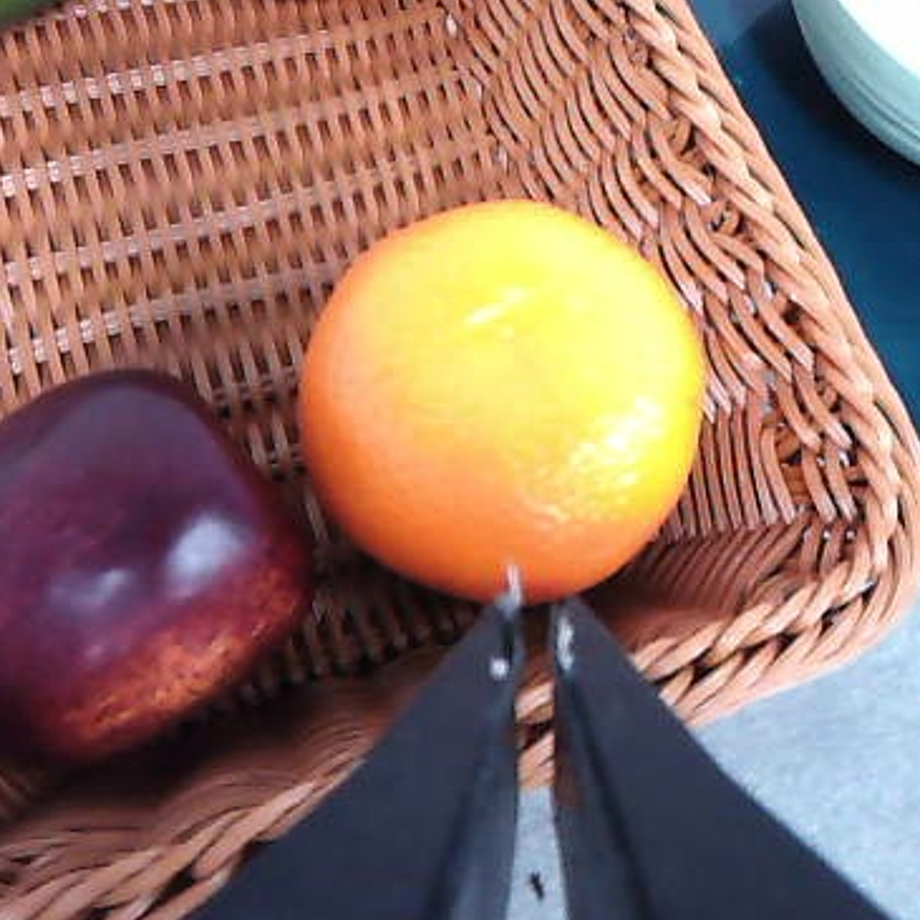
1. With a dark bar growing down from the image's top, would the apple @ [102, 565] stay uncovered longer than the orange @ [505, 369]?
yes
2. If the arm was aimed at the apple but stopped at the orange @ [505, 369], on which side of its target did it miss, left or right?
right
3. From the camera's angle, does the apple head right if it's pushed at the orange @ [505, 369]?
yes
